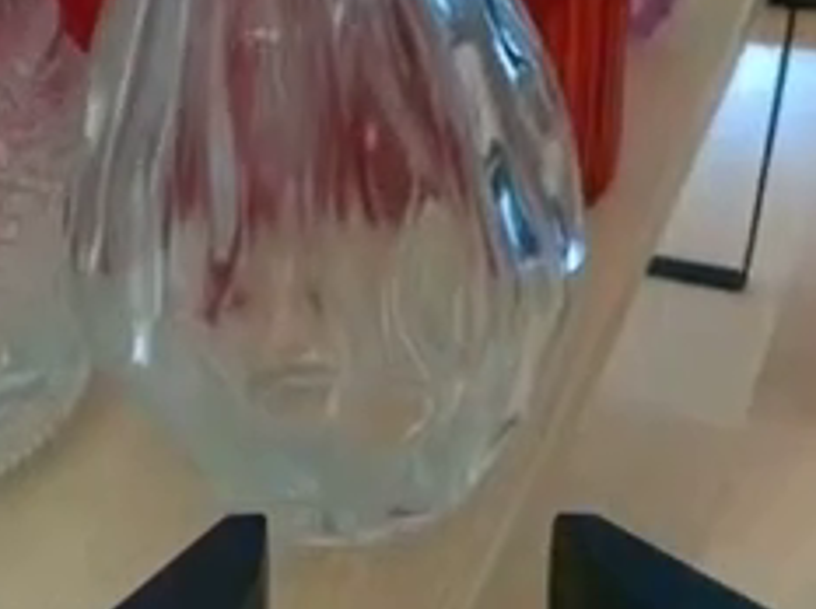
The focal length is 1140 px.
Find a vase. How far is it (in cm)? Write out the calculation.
Position in the image: (327, 194)
Endpoints: (92, 131), (569, 131)
Span in pixels = 569 - 92 = 477 px
Physical span ≈ 5.1 cm
Depth = focal length · physical span / span in pixels = 1140 · 5.1 / 477 = 12.2 cm
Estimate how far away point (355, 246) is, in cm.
12.1
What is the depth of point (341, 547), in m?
0.14
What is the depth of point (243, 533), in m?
0.10
